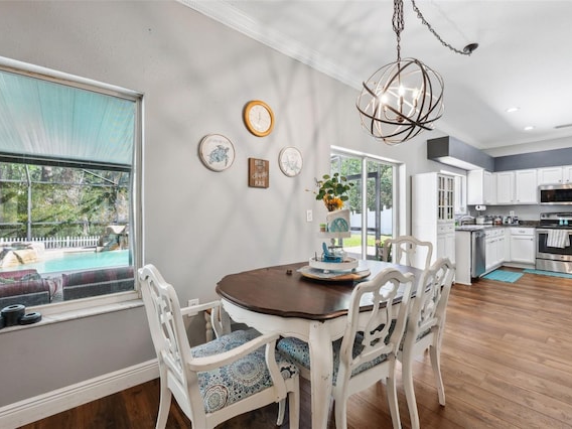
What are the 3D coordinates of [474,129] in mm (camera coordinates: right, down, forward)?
(3591, -1617, 5352)

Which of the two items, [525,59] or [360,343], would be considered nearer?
[360,343]

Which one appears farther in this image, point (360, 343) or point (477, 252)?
point (477, 252)

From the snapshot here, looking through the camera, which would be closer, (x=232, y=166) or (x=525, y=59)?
(x=232, y=166)

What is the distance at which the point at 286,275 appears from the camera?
1.89 m

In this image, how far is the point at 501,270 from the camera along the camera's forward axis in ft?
18.6

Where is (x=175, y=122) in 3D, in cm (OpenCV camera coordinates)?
(-82, -68, 209)

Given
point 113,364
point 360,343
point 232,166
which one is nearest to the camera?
point 360,343

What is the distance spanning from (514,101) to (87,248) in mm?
5372

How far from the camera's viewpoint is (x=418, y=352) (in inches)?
63.2

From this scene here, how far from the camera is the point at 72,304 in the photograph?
5.91 ft

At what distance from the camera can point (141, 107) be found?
2013 mm

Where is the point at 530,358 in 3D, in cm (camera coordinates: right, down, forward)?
(201, 118, 231)

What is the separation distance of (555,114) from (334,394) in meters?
5.81

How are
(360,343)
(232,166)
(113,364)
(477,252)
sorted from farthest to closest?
(477,252)
(232,166)
(113,364)
(360,343)

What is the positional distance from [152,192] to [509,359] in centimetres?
308

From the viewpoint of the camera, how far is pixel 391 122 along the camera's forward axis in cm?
161

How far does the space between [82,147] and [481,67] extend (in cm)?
390

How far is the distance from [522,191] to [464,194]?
1233mm

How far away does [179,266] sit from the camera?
211 centimetres

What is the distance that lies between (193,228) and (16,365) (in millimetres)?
1230

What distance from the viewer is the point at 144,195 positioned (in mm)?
1965

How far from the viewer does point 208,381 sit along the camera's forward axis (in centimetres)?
119
